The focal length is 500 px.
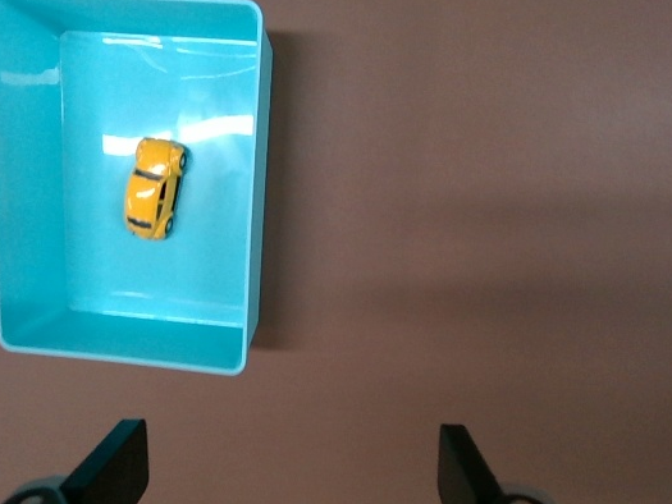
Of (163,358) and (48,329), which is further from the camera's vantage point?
(48,329)

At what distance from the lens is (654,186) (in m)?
0.501

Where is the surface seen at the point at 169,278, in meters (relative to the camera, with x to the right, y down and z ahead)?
(-0.186, 0.029, 0.548)

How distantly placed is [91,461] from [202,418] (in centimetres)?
48.8

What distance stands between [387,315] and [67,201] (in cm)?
37.2

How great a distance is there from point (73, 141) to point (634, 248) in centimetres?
59.8

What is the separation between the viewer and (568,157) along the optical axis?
0.500 m

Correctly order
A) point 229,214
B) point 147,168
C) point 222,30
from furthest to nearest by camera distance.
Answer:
point 229,214 > point 147,168 > point 222,30

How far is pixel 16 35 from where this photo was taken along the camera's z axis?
0.447m

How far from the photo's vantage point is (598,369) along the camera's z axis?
1.765 ft

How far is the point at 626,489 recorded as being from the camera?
0.561 metres

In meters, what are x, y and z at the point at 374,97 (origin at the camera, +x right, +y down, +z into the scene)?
(0.038, -0.154, 0.499)

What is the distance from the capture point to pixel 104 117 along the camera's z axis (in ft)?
1.698

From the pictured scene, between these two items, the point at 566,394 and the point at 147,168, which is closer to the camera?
the point at 147,168

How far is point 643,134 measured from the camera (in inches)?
19.38

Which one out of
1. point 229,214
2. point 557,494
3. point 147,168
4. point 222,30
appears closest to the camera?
point 222,30

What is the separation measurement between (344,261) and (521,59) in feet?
0.865

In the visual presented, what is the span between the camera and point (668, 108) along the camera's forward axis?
0.487m

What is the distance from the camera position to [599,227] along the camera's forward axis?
0.511 metres

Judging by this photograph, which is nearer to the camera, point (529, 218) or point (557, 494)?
point (529, 218)

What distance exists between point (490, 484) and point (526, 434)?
49.8 centimetres

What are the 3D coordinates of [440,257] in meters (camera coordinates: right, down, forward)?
(0.110, 0.006, 0.525)

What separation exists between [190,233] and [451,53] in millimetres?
325
